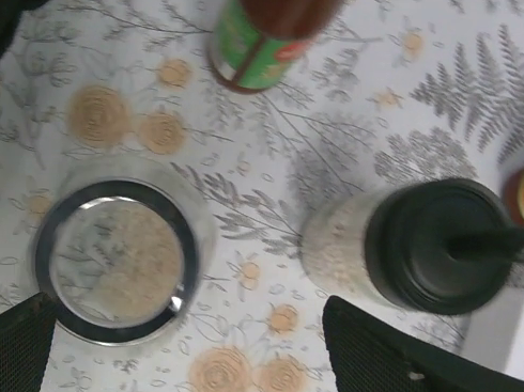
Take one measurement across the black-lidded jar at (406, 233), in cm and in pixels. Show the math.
Real span ≈ 5.4 cm
Edge pixels: (406, 186), (406, 309)
Span in pixels = 309 − 186 = 123 px
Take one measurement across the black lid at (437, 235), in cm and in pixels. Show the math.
Real span ≈ 5.7 cm
Edge pixels: (437, 182), (437, 313)
Span in pixels = 313 − 182 = 131 px
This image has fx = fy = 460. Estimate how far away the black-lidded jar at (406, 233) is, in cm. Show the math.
Distance = focal length × real span ÷ span in pixels = 460 × 5.4 ÷ 123 = 20.2 cm
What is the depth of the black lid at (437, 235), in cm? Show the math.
Distance = focal length × real span ÷ span in pixels = 460 × 5.7 ÷ 131 = 20.0 cm
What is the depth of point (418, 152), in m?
0.31
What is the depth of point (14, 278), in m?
0.28
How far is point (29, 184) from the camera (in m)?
0.28
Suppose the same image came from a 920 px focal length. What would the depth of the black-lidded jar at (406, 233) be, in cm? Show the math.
Distance = focal length × real span ÷ span in pixels = 920 × 5.4 ÷ 123 = 40.4 cm
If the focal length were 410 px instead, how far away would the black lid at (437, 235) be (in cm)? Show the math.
Distance = focal length × real span ÷ span in pixels = 410 × 5.7 ÷ 131 = 17.8 cm
